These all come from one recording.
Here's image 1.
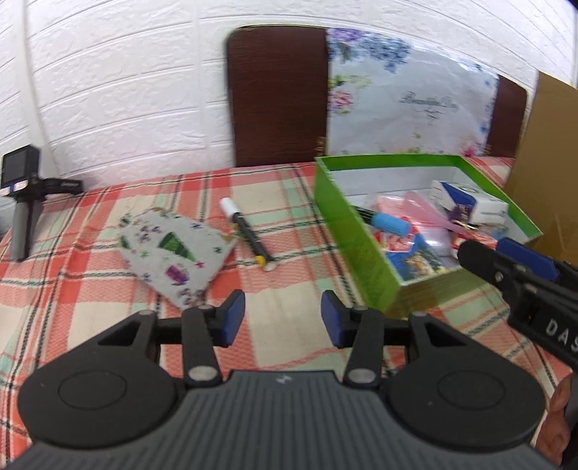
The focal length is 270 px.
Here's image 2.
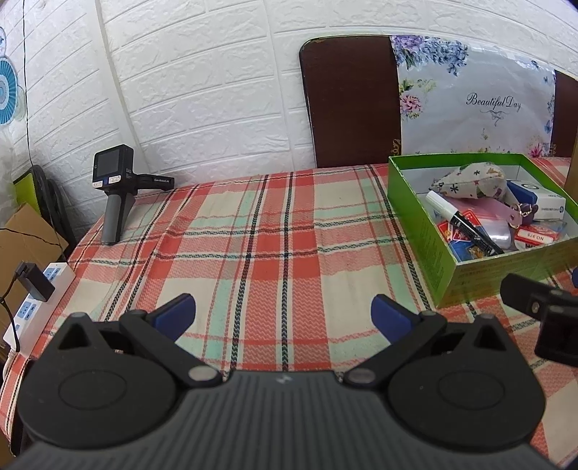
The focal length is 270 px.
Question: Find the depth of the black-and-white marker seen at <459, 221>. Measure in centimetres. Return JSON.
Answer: {"value_cm": 24.6}

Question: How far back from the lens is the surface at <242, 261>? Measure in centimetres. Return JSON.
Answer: {"value_cm": 33.8}

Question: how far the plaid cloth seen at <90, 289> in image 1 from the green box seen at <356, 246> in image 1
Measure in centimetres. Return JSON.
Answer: {"value_cm": 29.9}

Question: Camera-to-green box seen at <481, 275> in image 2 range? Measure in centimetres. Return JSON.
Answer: {"value_cm": 19.7}

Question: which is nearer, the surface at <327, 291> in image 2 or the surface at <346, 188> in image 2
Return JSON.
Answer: {"value": "surface at <327, 291> in image 2"}

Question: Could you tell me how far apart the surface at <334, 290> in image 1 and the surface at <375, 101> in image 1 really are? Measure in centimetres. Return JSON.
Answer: {"value_cm": 36.3}

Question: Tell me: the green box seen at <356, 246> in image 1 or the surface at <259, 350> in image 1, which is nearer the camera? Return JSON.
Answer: {"value": "surface at <259, 350> in image 1"}

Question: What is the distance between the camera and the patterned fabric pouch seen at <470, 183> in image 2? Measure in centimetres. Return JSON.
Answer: {"value_cm": 26.6}

